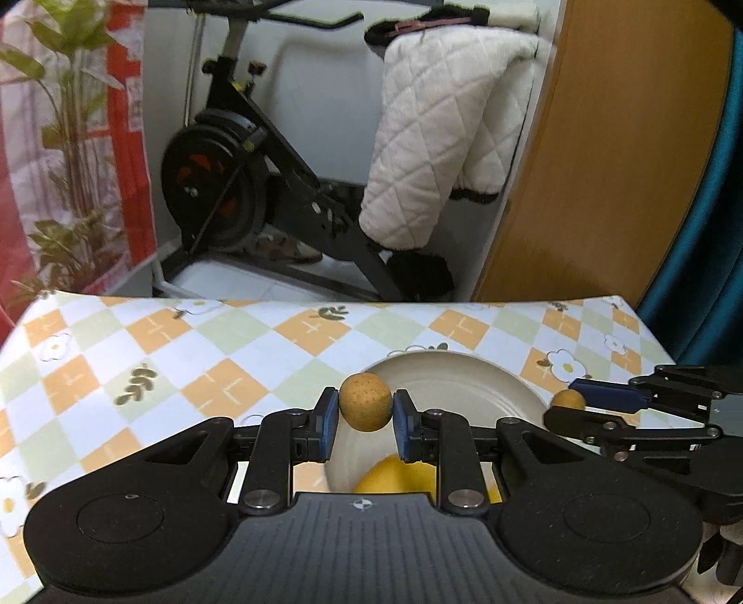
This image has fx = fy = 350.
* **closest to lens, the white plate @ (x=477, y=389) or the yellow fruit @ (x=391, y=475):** The yellow fruit
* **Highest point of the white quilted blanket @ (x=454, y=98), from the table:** 36.9 centimeters
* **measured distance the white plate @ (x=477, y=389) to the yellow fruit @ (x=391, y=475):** 14.3 centimeters
